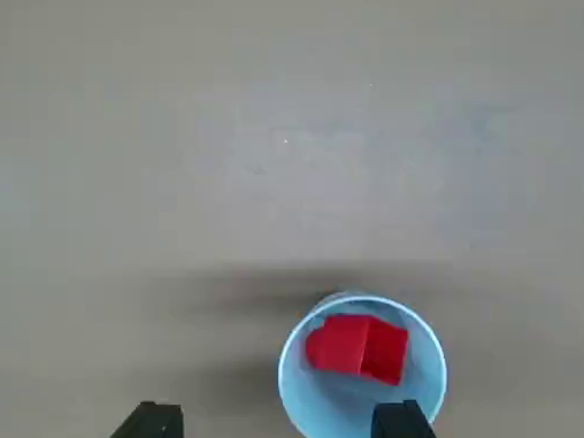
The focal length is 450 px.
1. Judging by the image, how wide do you think the red block at (355,344) is in mm? No need to be exact. Number only.
31
2. please estimate depth for the red block at (355,344)
Use mm. No need to be exact. Number only.
230
3. Give me the longest visible dimension of the red block at (355,344). Use mm. No need to be exact. Number only.
57
4. From where this photo was taken, how far away is the blue IKEA cup at (330,405) in mm? No need to be exact. Number only.
243
